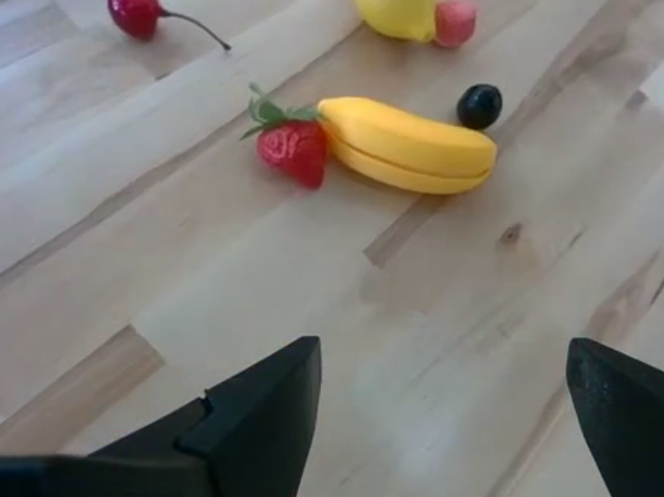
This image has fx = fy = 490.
[request] If a horizontal line swept up the image from its bottom edge, which would it touch first, the cherry located at (132, 21) or the banana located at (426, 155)?
[reply] the banana
[request] If the image were spun half a turn in its own plane, would the banana lie to the left or right of the cherry located at (132, 21)?
[reply] left
[request] Reading the picture as a north-up map, is the cherry located at (132, 21) further south than the banana?
[reply] no
[request] If a person looks straight into the lens, is the banana on their right side relative to the cherry located at (132, 21)?
[reply] no
